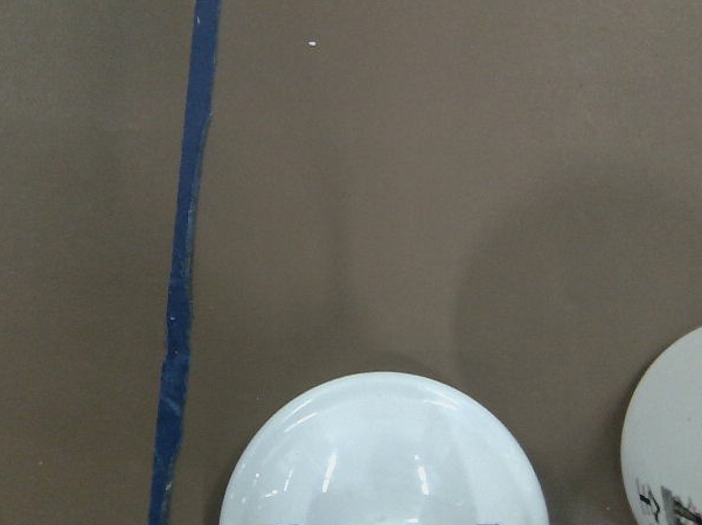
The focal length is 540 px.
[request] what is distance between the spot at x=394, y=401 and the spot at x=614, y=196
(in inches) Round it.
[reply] ~4 inches
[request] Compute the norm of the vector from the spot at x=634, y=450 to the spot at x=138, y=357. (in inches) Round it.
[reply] ~7 inches
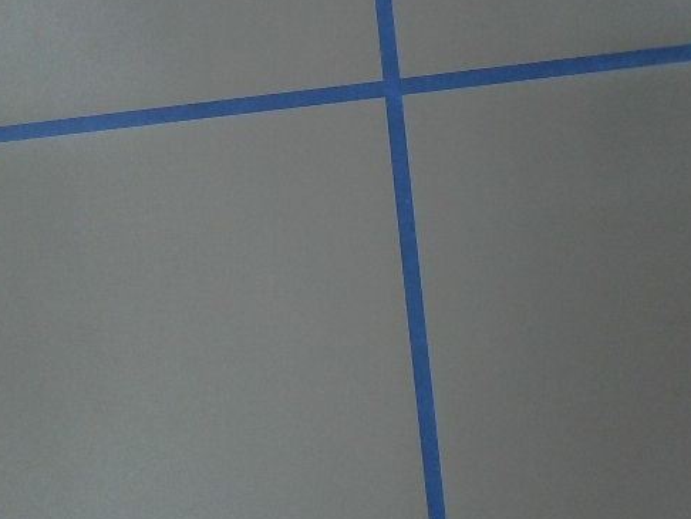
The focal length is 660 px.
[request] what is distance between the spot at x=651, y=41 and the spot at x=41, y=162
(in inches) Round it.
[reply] ~15 inches
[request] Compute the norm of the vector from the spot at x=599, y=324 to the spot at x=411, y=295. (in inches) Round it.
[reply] ~4 inches
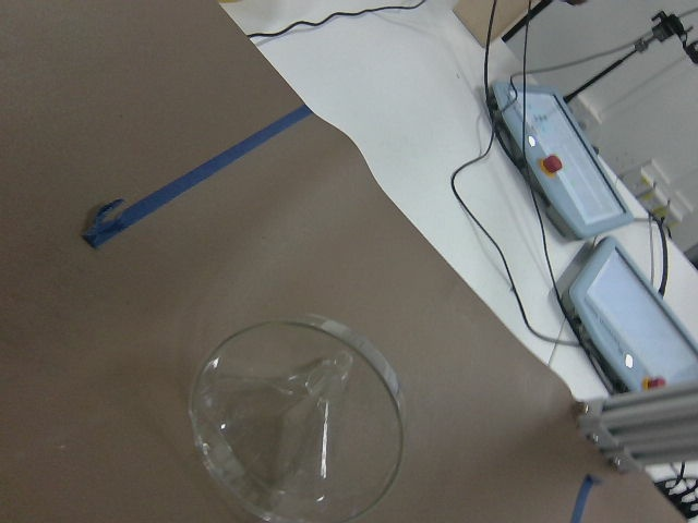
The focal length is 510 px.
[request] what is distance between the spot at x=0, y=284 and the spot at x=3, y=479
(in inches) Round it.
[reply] ~4 inches
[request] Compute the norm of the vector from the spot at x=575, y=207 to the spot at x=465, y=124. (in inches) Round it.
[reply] ~9 inches
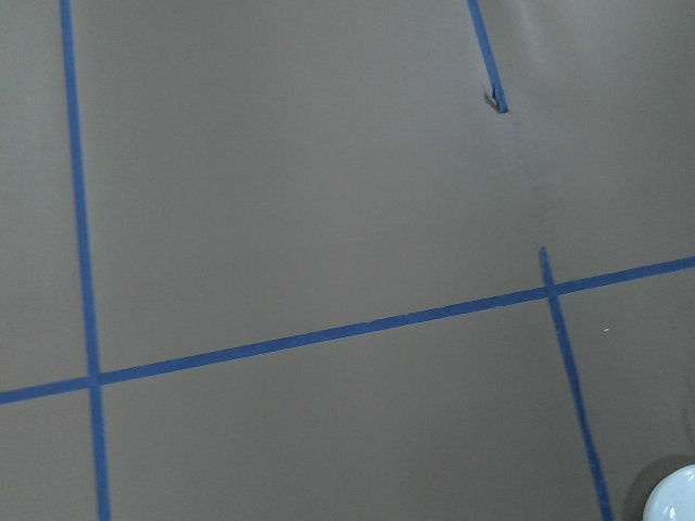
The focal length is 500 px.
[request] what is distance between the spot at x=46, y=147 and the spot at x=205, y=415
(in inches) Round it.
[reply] ~11 inches
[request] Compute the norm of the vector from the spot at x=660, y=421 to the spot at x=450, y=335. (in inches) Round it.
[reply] ~8 inches
